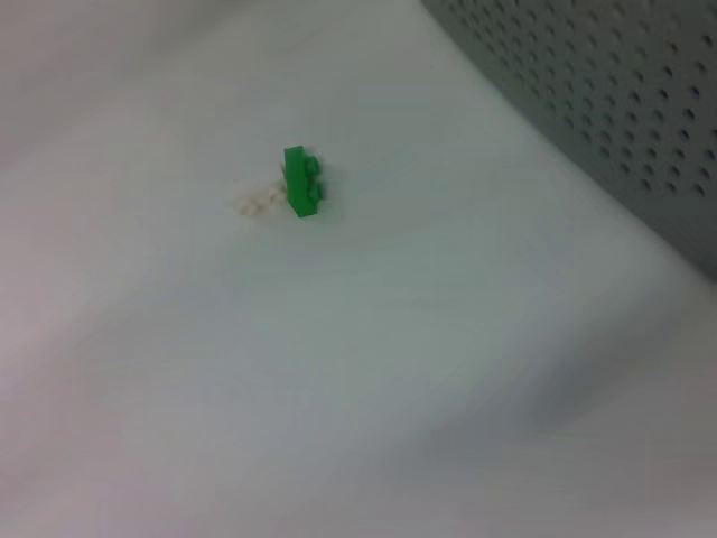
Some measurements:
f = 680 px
Pixel (640, 436) and pixel (87, 475): which is further from the camera?
=> pixel (87, 475)
what depth is pixel (474, 215) at
Give it in m. Number only.
=> 0.306
Does pixel (573, 174) sit beyond the 0.7 m mark from the camera? Reply YES or NO.
=> NO
What's the 3D distance pixel (545, 142) to pixel (87, 475)? Give it in m. Number only.
=> 0.255
Would you say pixel (545, 142) is behind pixel (118, 126), depth-wise, from the camera's view? Reply YES or NO.
=> NO
What is the depth value of pixel (301, 293)? Give it in m. Number only.
=> 0.315
